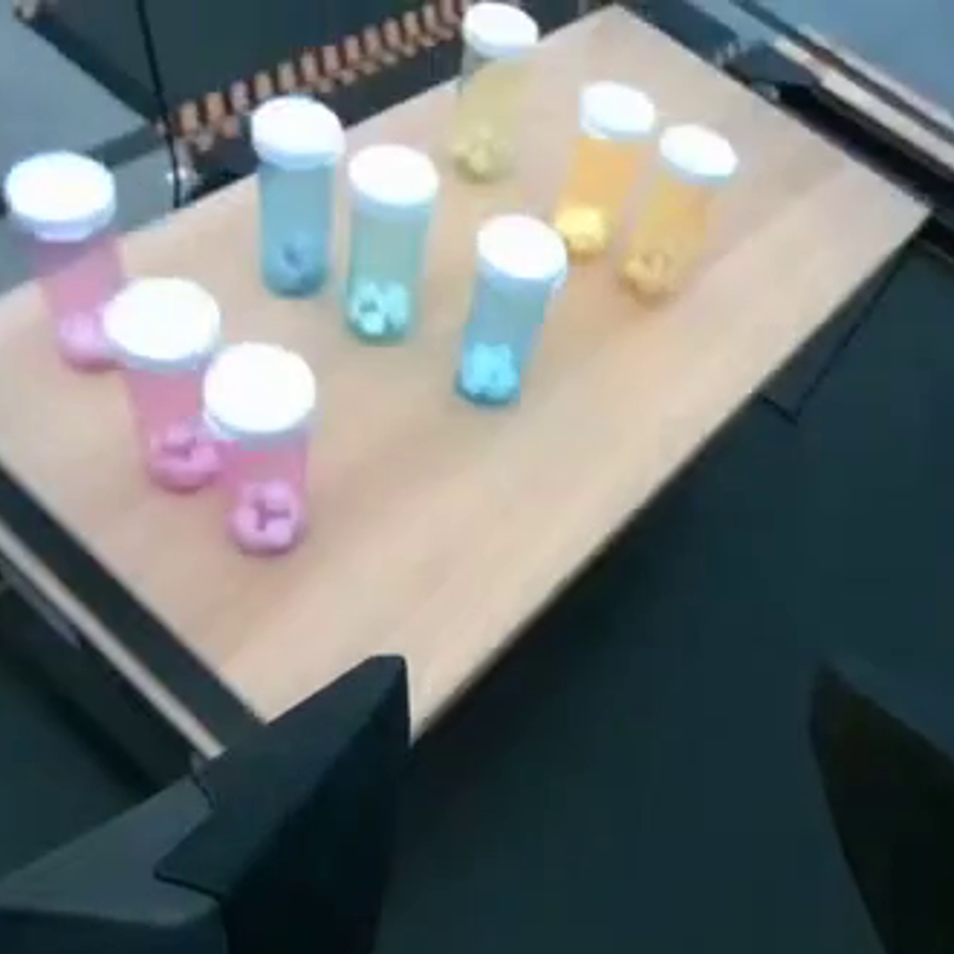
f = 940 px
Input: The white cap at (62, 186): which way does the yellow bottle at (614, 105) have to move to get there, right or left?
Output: Left
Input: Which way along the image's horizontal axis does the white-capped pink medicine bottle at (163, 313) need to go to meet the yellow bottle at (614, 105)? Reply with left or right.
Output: Right
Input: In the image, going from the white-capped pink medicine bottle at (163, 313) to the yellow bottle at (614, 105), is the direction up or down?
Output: Up
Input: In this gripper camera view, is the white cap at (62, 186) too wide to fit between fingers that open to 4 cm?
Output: No
